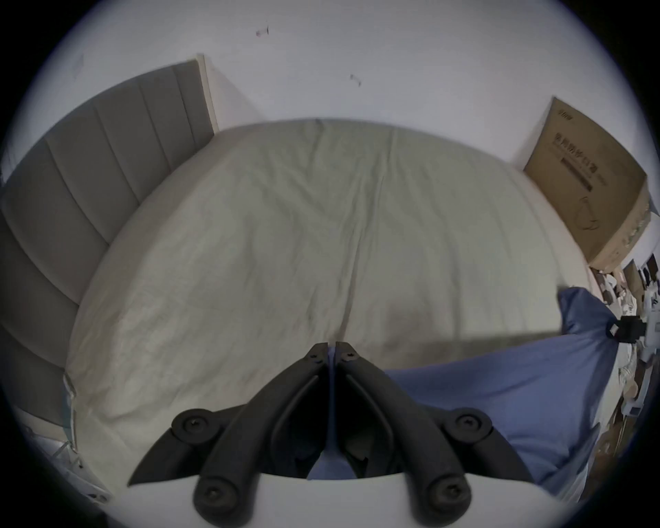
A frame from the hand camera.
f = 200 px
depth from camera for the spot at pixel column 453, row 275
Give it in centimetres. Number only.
23.3
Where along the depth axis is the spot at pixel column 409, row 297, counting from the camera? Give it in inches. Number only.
8.5
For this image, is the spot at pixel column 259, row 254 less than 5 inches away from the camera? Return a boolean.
False
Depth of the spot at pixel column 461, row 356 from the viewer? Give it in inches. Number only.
6.8
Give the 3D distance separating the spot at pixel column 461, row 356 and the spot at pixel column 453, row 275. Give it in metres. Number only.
0.108
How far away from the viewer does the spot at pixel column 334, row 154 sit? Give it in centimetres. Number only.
41.3
